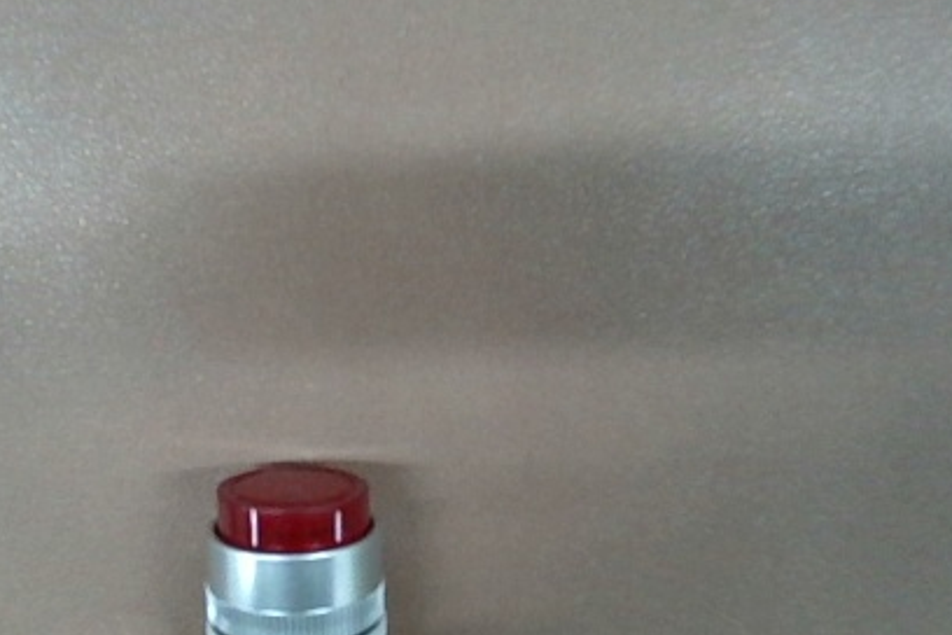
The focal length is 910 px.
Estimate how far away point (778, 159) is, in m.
0.143
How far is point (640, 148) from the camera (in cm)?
14.3
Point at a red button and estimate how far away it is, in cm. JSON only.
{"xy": [290, 505], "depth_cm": 13.1}
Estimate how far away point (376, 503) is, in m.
0.156
